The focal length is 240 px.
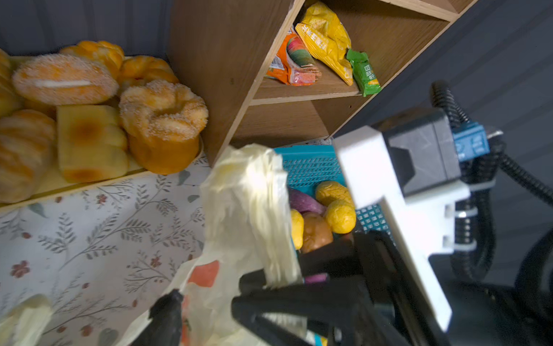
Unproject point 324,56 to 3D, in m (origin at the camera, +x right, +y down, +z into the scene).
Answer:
(0.078, -0.178, 0.401)

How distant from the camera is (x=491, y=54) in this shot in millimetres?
430

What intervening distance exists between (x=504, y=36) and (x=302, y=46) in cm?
33.7

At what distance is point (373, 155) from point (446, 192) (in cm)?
3.5

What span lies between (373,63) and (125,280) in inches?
21.20

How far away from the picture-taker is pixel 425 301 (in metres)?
0.124

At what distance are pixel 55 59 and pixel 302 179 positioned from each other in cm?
40.7

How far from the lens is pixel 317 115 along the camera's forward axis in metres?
0.614

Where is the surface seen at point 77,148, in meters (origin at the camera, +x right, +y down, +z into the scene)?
(-0.257, -0.030, 0.299)

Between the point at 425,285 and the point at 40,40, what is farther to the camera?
the point at 40,40

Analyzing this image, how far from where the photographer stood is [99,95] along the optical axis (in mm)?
327

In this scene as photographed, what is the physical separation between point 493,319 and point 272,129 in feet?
1.444

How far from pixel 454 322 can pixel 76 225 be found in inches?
15.70

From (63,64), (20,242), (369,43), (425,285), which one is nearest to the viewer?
(425,285)

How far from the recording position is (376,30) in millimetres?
465

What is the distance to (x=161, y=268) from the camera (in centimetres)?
33.4

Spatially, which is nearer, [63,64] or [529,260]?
[529,260]

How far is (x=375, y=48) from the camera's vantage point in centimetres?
47.4

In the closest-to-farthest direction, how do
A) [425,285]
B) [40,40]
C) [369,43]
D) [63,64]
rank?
1. [425,285]
2. [63,64]
3. [40,40]
4. [369,43]

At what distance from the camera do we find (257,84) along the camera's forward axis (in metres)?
0.286

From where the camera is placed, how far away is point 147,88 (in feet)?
1.141

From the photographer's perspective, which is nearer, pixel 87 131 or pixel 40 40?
pixel 87 131

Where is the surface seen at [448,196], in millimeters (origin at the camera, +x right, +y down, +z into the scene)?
(73, 9, 106)
